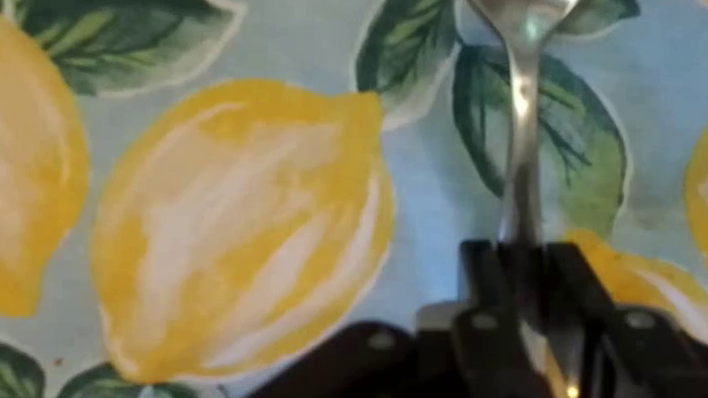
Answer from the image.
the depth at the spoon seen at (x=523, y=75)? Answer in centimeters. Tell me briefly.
From the viewpoint of this photo, the spoon seen at (x=523, y=75) is 16.1 centimeters away.
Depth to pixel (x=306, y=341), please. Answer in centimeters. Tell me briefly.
The range from the camera to pixel (x=306, y=341) is 18.5 centimeters.
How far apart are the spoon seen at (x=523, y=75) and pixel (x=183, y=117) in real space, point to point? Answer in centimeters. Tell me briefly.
A straight line from the spoon seen at (x=523, y=75) to pixel (x=183, y=117) would be 8.2 centimeters long.
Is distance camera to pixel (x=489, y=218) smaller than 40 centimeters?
yes
